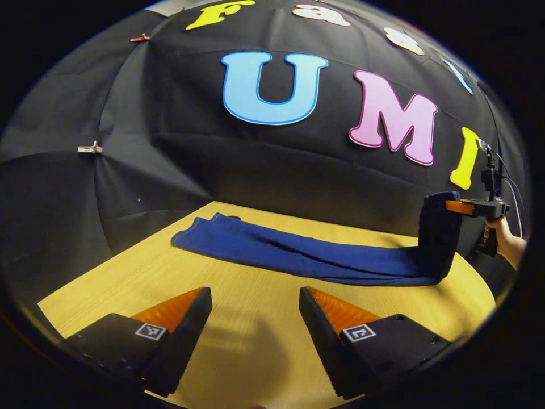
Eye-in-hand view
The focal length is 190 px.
Which one's nearer, the spot at 258,205 or the spot at 211,86? Answer: the spot at 211,86
Which one's nearer, the jeans at pixel 293,255 or the spot at 305,128? Answer: the jeans at pixel 293,255
Which one's nearer, the spot at 332,274 or the spot at 231,154? Answer: the spot at 332,274
How far is the spot at 336,154 from me, looking through this camera in meters? Answer: about 0.532 m
how far away is the spot at 376,115 from the camera in this shot
(Unit: meters) Answer: about 0.443 m
Give an estimate of the distance between the jeans at pixel 293,255 and the spot at 332,274. (Unit: meters) Answer: about 0.113 m
Report the point-to-point distance between the spot at 305,128 and the spot at 376,115. (Unit: meters) Answer: about 0.250 m
